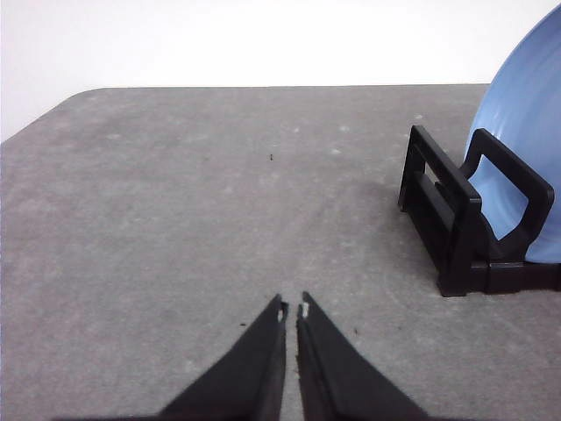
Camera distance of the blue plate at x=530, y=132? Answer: ~0.336 meters
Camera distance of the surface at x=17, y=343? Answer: ~0.252 meters
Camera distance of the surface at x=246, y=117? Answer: ~0.579 meters
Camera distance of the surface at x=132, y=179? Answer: ~0.430 meters
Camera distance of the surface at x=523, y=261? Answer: ~0.273 meters
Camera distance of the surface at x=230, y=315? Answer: ~0.268 meters
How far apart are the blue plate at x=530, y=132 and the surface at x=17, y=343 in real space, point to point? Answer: ~0.412 meters
